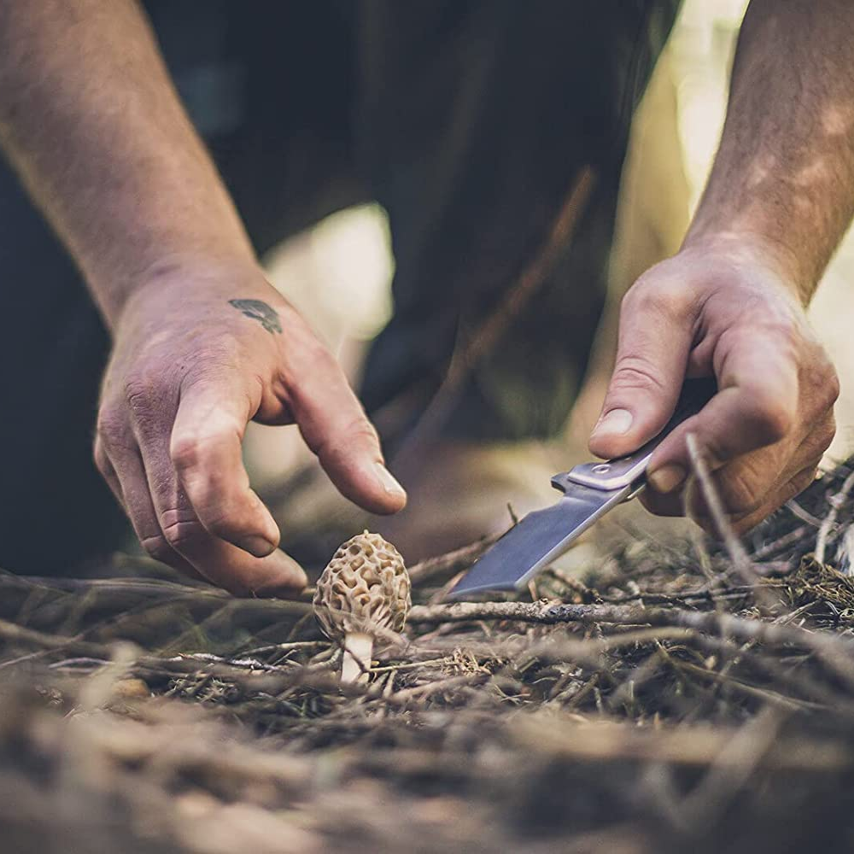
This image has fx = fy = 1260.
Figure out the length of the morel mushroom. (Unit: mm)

60mm.

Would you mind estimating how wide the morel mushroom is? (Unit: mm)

37mm.

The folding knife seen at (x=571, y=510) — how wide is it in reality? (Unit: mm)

24mm.

